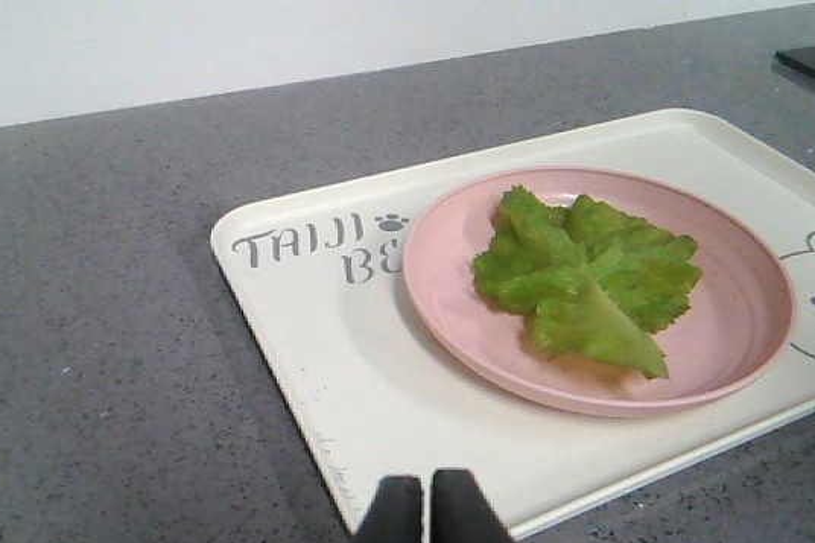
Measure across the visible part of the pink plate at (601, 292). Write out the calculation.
True size: about 19.2 cm
Edge pixels: (405, 253), (790, 330)
Size in the image = sqrt((790 - 405)^2 + (330 - 253)^2) = 393 px
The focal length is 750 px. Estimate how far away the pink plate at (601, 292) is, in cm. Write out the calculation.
Distance = focal length * true size / size in the image = 750 * 19.2 / 393 = 36.6 cm
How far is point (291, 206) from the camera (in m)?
0.462
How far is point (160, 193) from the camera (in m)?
0.486
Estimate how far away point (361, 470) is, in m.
0.320
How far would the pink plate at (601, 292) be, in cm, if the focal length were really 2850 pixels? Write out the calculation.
Distance = focal length * true size / size in the image = 2850 * 19.2 / 393 = 139.2 cm
